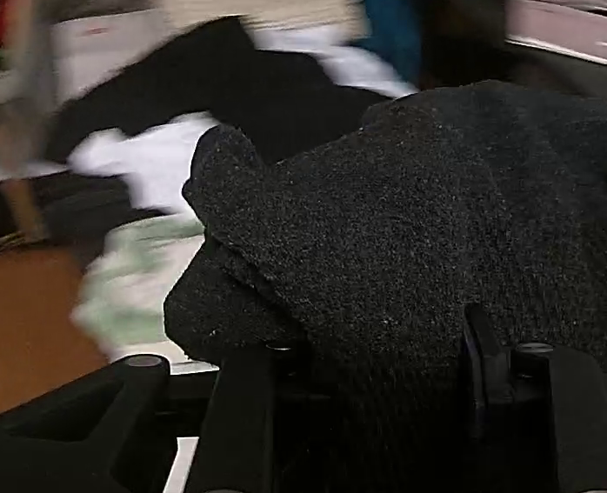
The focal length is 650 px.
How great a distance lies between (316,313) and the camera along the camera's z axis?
0.399 ft

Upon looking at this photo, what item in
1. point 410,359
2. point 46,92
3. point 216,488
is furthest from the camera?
point 46,92

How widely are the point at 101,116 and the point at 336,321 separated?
86.3cm

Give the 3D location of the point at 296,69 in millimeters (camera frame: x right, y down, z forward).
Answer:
(-13, -254, 925)

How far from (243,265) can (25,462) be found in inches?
2.66

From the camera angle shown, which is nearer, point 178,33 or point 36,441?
point 36,441

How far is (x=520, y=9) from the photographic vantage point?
82.4 cm

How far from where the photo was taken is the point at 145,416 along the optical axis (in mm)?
87

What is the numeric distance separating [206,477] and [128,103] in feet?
2.959

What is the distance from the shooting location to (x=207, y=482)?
71 mm

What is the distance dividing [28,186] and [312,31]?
2.559 ft

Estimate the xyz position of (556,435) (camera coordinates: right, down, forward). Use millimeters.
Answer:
(30, 24, 74)

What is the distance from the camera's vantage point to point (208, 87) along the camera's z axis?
0.900 metres

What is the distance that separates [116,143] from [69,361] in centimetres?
53.2

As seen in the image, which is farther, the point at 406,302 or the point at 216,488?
the point at 406,302

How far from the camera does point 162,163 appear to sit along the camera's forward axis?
80.1 cm

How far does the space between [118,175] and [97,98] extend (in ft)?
0.698

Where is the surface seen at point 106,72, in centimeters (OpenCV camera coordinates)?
(-32.8, -27.2, 101.1)

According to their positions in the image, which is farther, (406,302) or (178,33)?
(178,33)

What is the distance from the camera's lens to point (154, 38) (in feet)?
3.600

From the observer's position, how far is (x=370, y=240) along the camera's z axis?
0.435 feet

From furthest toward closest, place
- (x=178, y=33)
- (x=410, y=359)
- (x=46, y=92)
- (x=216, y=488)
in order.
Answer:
(x=46, y=92) > (x=178, y=33) > (x=410, y=359) > (x=216, y=488)

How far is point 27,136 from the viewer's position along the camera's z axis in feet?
4.426
